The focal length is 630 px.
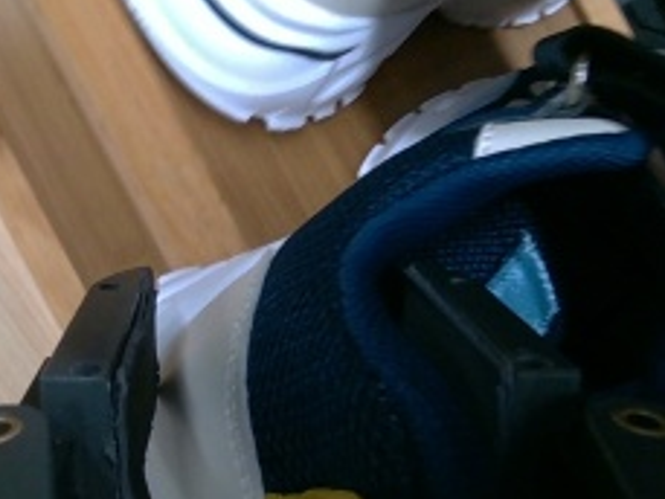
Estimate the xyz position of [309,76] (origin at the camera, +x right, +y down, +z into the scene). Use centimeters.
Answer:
(-0.7, -4.6, 17.3)

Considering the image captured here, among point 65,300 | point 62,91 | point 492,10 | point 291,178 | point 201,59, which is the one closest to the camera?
point 201,59

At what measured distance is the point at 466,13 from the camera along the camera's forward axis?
9.03 inches

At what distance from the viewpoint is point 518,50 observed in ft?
0.838

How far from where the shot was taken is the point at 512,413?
74 mm

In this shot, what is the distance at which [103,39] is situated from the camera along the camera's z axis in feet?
0.539

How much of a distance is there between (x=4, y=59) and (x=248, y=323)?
1.031ft

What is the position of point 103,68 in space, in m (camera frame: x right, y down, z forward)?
(-0.061, -0.049, 0.163)

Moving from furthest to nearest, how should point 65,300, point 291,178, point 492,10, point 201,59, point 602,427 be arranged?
point 65,300
point 492,10
point 291,178
point 201,59
point 602,427

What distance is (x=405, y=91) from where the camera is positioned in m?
0.224

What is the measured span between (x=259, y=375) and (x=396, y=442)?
2.1 cm

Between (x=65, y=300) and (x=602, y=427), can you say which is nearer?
(x=602, y=427)

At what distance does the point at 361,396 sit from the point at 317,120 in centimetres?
13.3

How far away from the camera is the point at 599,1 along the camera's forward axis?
11.60 inches

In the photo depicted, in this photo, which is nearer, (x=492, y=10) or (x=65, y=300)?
(x=492, y=10)

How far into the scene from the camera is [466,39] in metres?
0.243

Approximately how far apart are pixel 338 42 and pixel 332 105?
32 millimetres

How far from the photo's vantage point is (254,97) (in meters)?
0.170

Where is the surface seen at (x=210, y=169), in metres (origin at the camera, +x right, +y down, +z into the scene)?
(-0.034, -0.022, 0.174)

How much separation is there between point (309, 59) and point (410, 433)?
0.380ft

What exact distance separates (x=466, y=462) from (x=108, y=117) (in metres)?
0.127

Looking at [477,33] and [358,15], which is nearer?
[358,15]

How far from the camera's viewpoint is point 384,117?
217mm
